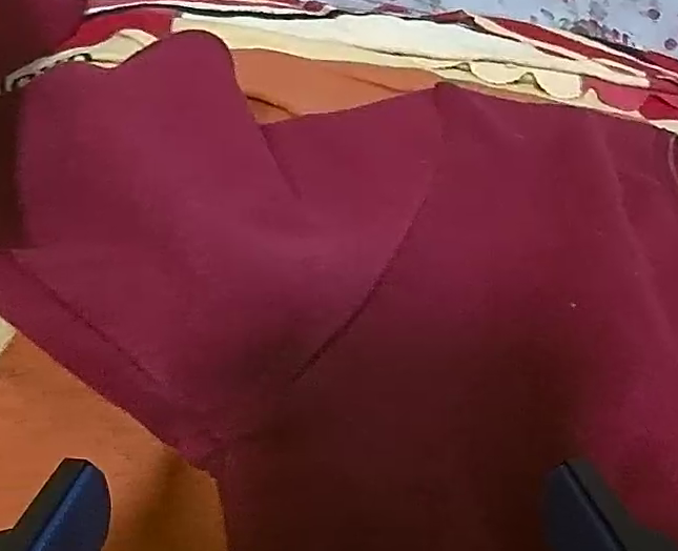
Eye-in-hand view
From where the picture was taken, point <608, 236> is about 204 mm away.
From where the picture was taken, point <656, 413> is about 158 mm away.
From where the picture was taken, point <262, 319> is about 158 mm away.
From where the picture was taken, point <414, 72> is about 317 mm away.
From where the picture was taken, point <70, 27> is about 341 mm away.
From where the picture was taken, point <75, 452> is about 158 mm away.
